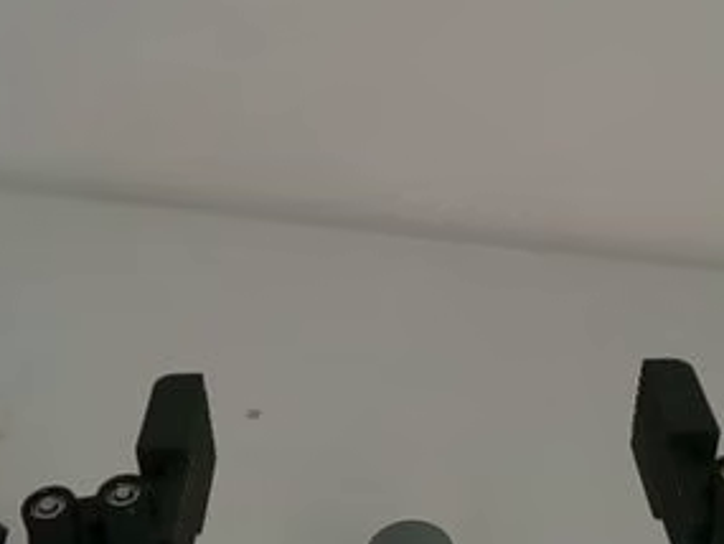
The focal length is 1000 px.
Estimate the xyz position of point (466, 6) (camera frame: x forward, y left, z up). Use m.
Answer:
(0.430, -0.045, 0.115)

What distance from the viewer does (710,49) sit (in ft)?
1.38

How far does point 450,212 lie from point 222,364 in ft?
0.49

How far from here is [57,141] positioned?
20.30 inches

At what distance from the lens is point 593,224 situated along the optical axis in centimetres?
47.9

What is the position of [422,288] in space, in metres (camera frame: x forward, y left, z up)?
(0.450, -0.028, -0.007)

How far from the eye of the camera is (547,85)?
443 mm

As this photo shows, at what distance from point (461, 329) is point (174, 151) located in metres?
0.18

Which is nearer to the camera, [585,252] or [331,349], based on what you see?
[331,349]

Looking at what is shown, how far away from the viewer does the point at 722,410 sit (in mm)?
384

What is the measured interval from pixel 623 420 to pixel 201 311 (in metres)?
0.18

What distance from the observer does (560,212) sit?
0.48 m

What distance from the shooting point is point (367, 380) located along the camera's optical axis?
39.6cm

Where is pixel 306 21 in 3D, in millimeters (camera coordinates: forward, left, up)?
(450, 25, 113)

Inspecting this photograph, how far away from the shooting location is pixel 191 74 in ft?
1.57

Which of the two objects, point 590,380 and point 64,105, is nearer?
point 590,380

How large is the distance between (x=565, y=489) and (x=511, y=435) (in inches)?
1.21

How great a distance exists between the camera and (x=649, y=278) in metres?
0.46

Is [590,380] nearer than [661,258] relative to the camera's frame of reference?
Yes

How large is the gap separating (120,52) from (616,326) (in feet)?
0.86
